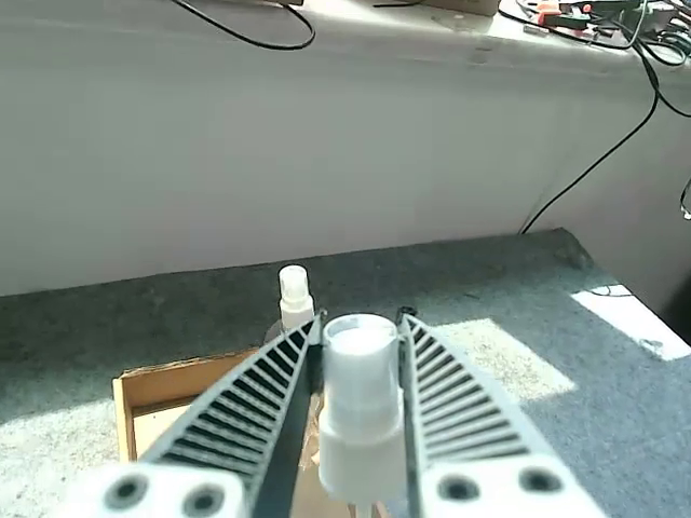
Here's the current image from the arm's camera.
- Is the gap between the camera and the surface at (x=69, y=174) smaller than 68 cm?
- yes
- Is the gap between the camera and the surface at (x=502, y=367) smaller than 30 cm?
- no
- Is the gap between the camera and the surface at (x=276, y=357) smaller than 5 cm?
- no
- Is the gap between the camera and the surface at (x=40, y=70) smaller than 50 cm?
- yes
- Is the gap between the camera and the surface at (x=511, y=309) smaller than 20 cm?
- no
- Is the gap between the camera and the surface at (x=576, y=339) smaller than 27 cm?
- no
